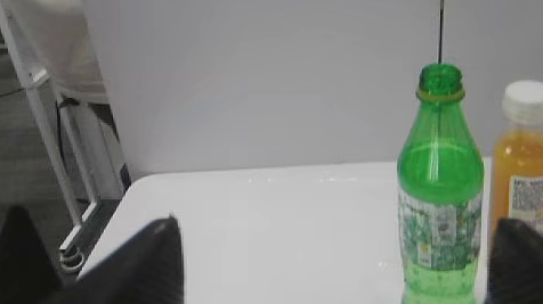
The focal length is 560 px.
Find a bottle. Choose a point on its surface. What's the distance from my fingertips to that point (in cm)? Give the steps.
Where the fingertips would meet: at (334, 261), depth ≈ 12.0 cm
Bottle: at (443, 219), depth ≈ 38.4 cm
Forward = object depth - fingertip depth = 38.4 - 12.0 = 26.4 cm
Right of the fingertips ≈ 7.9 cm
Down from the fingertips ≈ 4.2 cm
Distance = sqrt(forward^2 + right^2 + down^2) = sqrt(26.4^2 + 7.9^2 + 4.2^2) = 27.9 cm
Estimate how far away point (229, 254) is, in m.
0.581
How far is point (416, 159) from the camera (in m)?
0.384
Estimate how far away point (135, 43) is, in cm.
63.6
